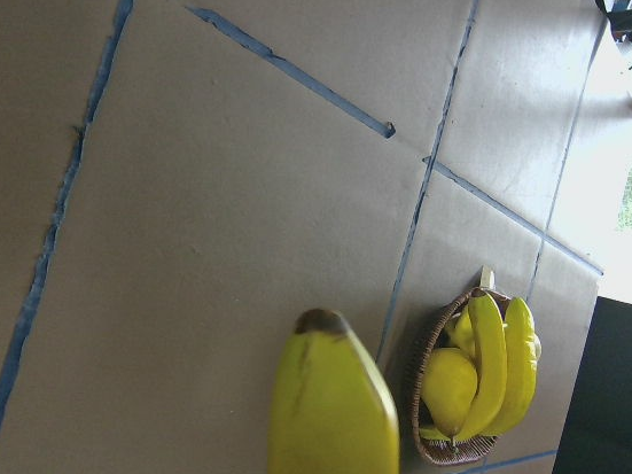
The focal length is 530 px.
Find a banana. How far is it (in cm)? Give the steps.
Pixel: (333, 435)
Edges: (272, 401), (392, 401)
Apparent size = 392 − 272 = 120 px
Actual size ≈ 2.6 cm
Distance from the camera = focal length × actual size / apparent size = 530 × 2.6 / 120 = 11.5 cm
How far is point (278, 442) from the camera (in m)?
0.109
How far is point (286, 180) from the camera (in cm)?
46.2
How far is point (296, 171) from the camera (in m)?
0.469
